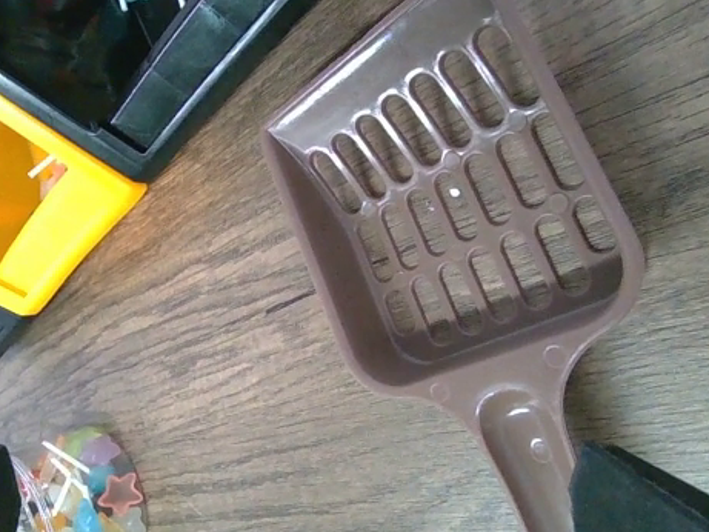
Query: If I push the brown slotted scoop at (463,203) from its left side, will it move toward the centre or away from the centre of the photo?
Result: Away from the centre
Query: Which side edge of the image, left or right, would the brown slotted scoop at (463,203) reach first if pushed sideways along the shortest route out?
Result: Right
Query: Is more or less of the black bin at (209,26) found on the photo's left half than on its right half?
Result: More
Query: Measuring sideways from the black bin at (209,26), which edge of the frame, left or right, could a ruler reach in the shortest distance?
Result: Left
